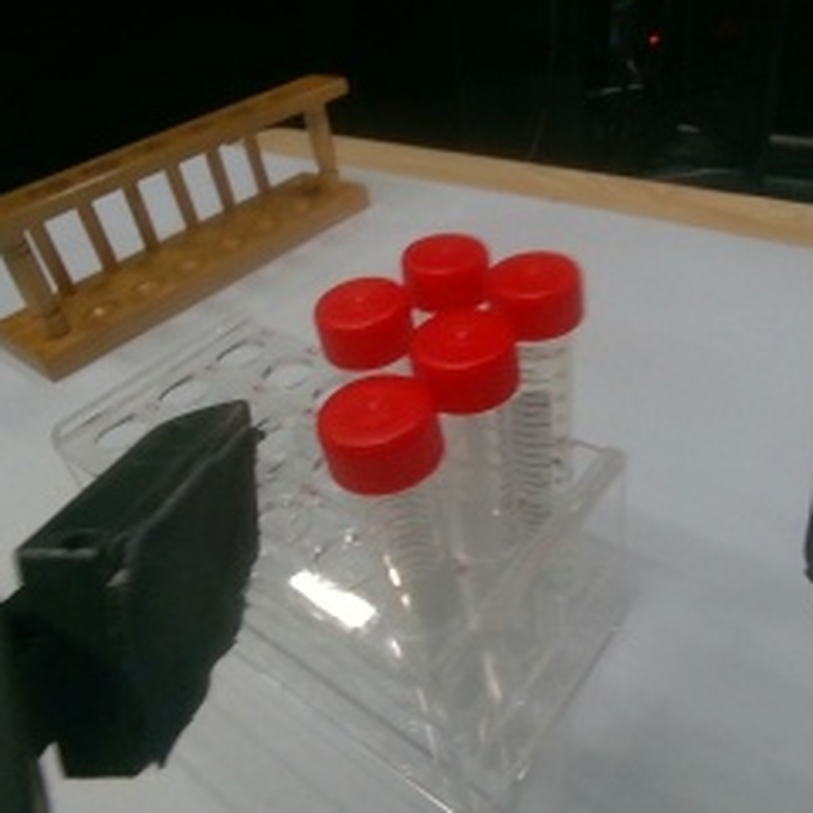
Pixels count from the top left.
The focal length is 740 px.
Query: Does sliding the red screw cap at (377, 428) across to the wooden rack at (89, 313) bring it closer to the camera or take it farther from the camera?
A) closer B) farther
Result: B
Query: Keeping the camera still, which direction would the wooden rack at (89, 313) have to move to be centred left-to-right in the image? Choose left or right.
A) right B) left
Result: A
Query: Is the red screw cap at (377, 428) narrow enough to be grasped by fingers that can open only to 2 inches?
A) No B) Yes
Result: B
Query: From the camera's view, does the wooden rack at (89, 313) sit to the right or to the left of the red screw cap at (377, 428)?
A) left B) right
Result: A
